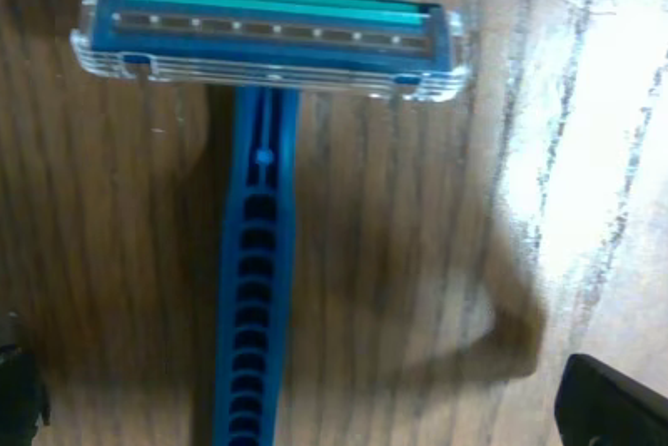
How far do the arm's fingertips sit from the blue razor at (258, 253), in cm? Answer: 3.1 cm
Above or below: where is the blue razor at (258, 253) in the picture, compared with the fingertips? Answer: above
